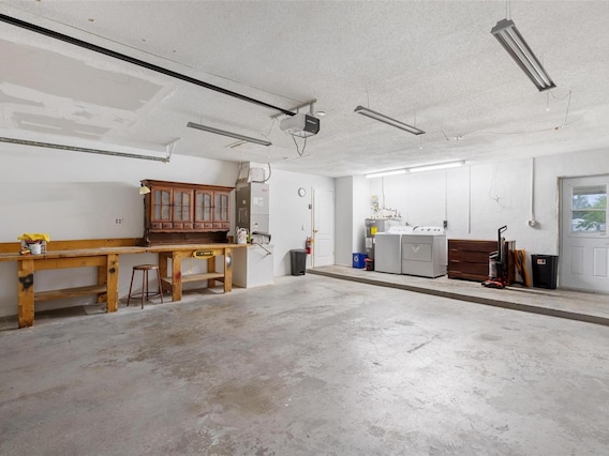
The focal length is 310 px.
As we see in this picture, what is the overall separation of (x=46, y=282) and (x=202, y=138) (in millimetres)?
3294

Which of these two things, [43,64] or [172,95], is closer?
[43,64]

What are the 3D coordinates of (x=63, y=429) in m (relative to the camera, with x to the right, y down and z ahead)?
(-1.58, 1.33, 2.09)

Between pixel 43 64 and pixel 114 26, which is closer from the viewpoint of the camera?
pixel 114 26

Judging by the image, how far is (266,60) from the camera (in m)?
2.70

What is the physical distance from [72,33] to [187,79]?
35.3 inches

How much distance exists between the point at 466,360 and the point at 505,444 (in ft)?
4.06

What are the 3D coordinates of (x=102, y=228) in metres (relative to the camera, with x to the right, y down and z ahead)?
(-3.49, 0.01, 5.47)

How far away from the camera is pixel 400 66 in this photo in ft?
9.12

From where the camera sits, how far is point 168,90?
10.9ft

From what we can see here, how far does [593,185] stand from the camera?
578 cm

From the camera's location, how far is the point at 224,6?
2.06 meters

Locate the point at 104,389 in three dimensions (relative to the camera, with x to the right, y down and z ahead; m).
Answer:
(-1.64, 1.32, 2.59)

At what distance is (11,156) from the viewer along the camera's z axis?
4.73 metres

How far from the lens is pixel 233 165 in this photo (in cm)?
713

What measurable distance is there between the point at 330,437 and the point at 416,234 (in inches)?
240

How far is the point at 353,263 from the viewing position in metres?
8.78

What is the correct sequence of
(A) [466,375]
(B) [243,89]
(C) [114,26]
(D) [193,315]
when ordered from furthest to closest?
(D) [193,315] > (B) [243,89] > (A) [466,375] > (C) [114,26]

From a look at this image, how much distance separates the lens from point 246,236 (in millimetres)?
6519

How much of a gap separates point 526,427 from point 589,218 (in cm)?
566

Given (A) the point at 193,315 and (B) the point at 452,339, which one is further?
(A) the point at 193,315

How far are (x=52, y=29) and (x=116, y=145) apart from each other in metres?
3.53

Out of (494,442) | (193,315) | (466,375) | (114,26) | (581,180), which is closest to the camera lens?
(494,442)
